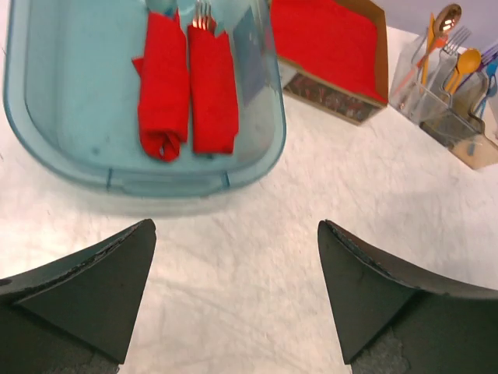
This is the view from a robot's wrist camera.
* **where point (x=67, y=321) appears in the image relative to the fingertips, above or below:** below
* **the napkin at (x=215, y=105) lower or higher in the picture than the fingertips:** higher
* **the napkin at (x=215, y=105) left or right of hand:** left
